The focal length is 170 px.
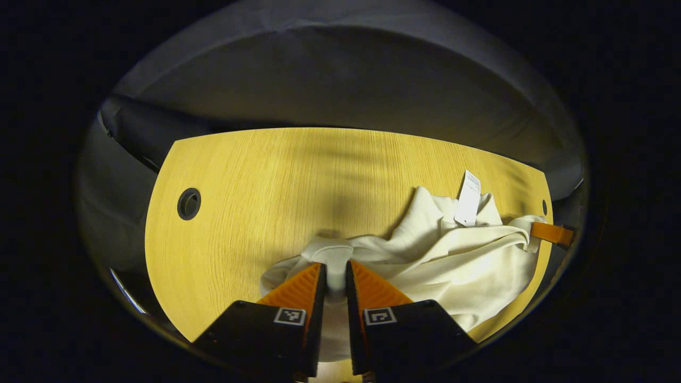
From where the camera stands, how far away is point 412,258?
0.160 m

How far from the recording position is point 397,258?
16.0cm
